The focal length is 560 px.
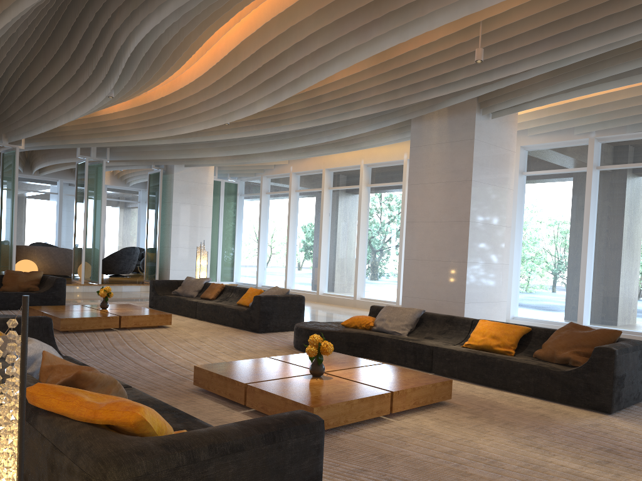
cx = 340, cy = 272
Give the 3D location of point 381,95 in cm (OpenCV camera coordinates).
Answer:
(62, -266, 835)

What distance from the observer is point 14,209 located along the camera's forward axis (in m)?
12.9

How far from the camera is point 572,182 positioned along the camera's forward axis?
10016 millimetres

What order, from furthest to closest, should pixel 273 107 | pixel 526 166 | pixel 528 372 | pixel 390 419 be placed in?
pixel 526 166
pixel 273 107
pixel 528 372
pixel 390 419

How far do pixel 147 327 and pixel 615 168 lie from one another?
26.6 ft

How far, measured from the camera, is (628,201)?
9.32 m

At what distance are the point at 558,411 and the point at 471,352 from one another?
1.14m

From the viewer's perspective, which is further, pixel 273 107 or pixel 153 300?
pixel 153 300

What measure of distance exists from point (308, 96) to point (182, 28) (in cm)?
287

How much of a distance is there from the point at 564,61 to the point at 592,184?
390 centimetres

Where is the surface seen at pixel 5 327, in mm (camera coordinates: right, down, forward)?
(-2780, 460, 4623)

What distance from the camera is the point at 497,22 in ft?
20.0

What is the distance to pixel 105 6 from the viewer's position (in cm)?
628

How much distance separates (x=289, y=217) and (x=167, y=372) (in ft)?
34.0

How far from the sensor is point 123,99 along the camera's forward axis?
9989mm

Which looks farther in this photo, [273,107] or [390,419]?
[273,107]

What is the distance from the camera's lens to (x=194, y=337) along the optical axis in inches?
304

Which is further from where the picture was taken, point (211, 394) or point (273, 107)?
point (273, 107)

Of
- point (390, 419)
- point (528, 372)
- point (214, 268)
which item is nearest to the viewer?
point (390, 419)

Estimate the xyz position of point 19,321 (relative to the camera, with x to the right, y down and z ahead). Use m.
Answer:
(-2.71, 0.42, 4.71)

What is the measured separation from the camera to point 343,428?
13.2 ft

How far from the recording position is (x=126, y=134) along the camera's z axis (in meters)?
11.8

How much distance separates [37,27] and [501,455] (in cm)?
770
